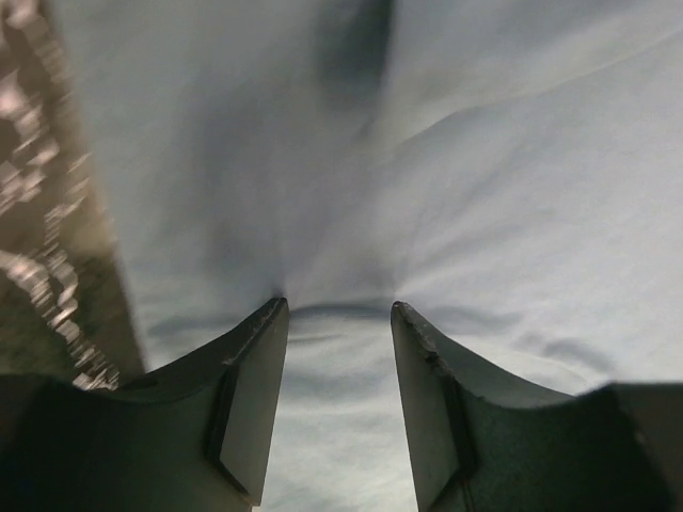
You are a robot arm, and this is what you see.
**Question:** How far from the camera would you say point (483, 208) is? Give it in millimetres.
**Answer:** I'd estimate 151 mm.

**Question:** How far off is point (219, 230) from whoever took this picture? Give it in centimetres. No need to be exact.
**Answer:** Close to 14 cm.

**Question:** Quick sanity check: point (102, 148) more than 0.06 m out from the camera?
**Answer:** Yes.

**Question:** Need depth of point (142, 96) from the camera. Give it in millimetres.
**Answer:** Roughly 111 mm.

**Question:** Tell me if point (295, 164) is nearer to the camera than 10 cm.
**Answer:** No.

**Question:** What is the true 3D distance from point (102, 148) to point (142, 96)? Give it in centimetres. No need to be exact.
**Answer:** Best guess: 2 cm.

